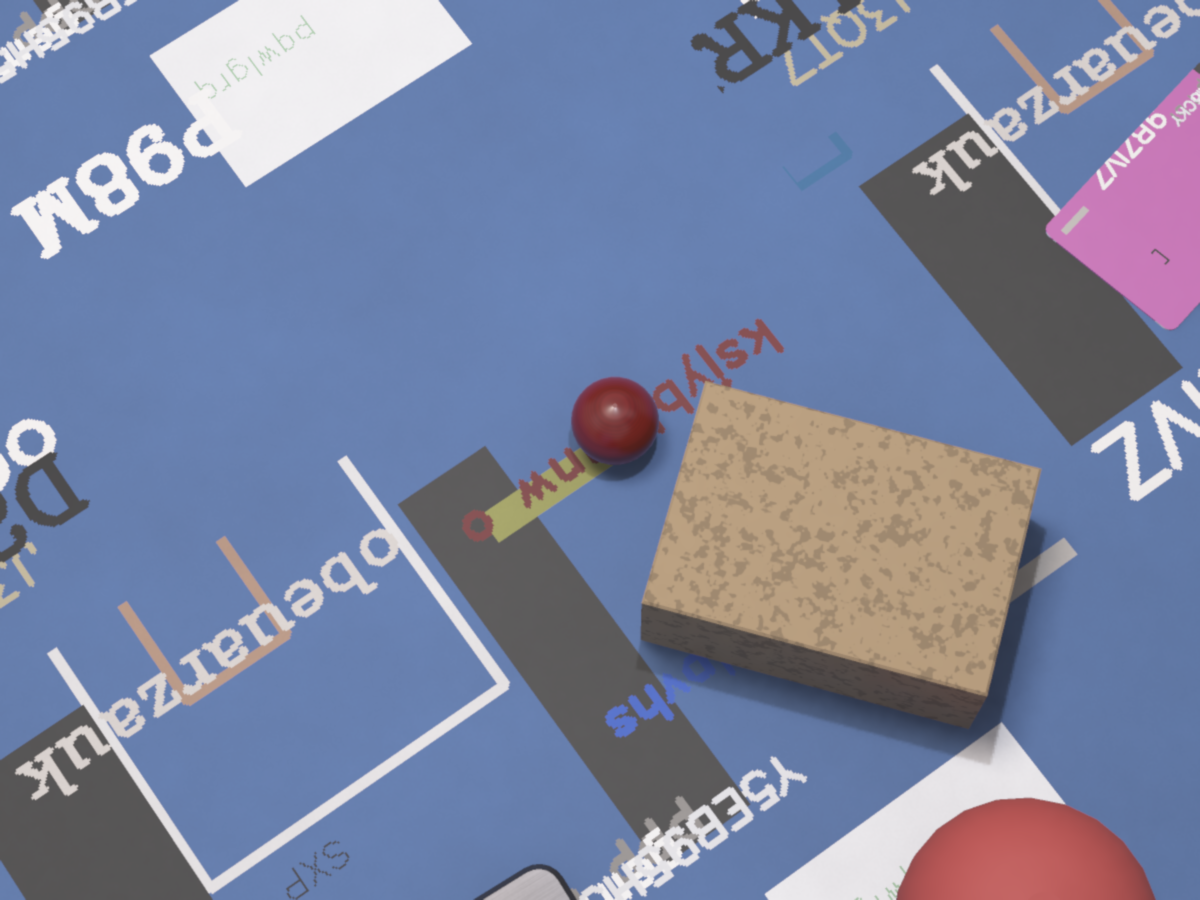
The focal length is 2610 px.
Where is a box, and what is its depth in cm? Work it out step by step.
Pixel: (839, 555)
Edges: (668, 510), (1009, 600)
Apparent size = sqrt((1009 - 668)**2 + (600 - 510)**2) = 353 px
Physical size ~ 10.4 cm
Depth = focal length * physical size / apparent size = 2610 * 10.4 / 353 = 76.9 cm
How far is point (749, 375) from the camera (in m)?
0.841
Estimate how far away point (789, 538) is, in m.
0.777
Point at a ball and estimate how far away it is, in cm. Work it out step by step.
Pixel: (615, 420)
Edges: (571, 421), (658, 421)
Apparent size = 658 - 571 = 87 px
Physical size ~ 2.7 cm
Depth = focal length * physical size / apparent size = 2610 * 2.7 / 87 = 81.0 cm
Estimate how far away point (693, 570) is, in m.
0.774
